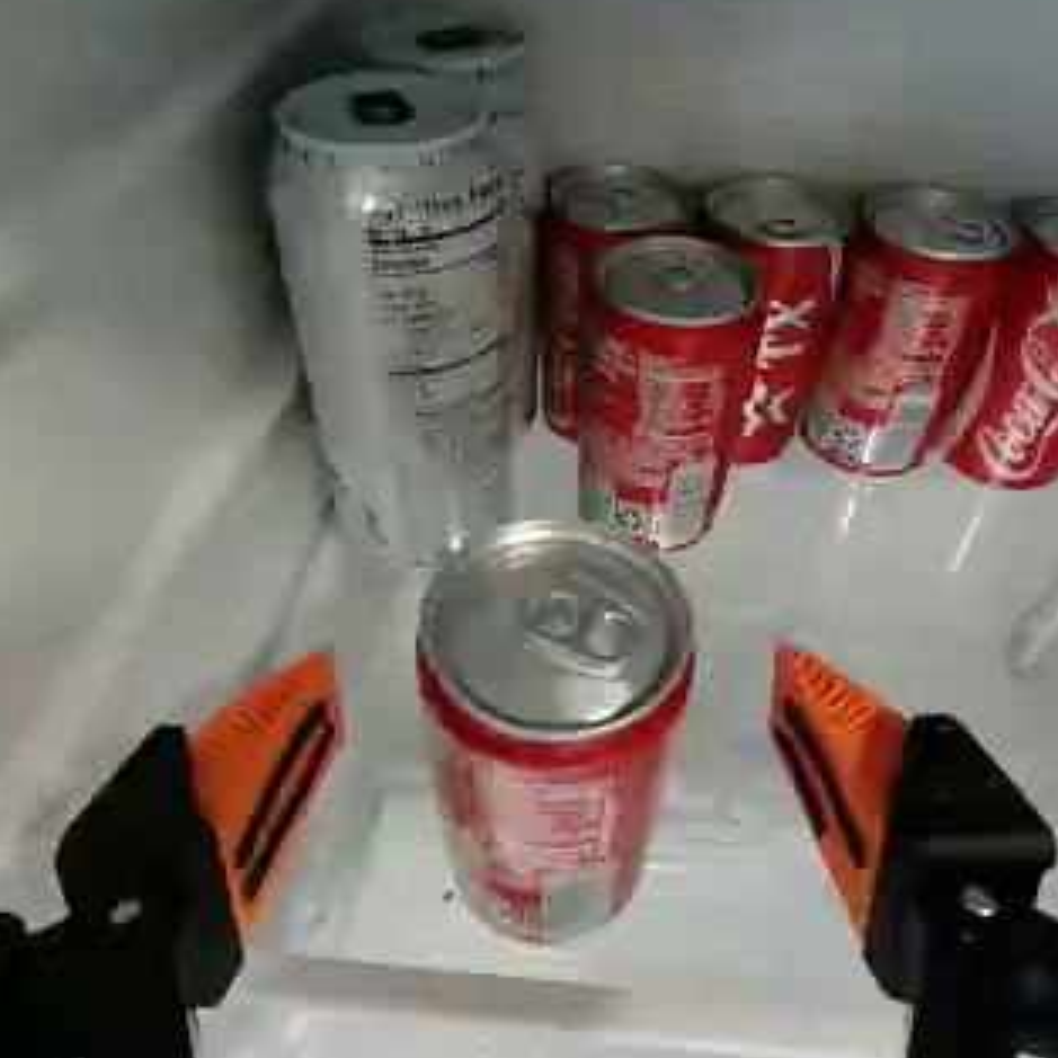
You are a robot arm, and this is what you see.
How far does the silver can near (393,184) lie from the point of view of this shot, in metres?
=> Roughly 0.19 metres
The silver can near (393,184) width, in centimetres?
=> Roughly 6 centimetres
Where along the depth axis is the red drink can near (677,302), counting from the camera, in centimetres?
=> Roughly 25 centimetres
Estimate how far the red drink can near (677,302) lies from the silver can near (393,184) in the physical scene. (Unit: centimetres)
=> Roughly 9 centimetres
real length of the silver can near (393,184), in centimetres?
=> Roughly 15 centimetres
